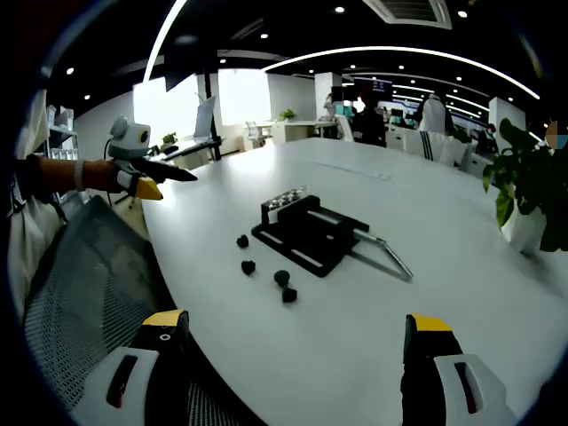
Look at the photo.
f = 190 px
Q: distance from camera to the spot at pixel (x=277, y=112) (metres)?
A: 4.508 metres
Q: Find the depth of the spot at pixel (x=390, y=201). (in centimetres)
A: 39.0 centimetres
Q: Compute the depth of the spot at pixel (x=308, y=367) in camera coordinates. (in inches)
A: 5.3 inches
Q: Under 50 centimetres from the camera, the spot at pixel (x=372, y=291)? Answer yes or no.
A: yes
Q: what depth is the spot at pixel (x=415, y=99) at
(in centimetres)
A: 363.1 centimetres
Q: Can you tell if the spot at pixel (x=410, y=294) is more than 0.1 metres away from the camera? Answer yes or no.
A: yes
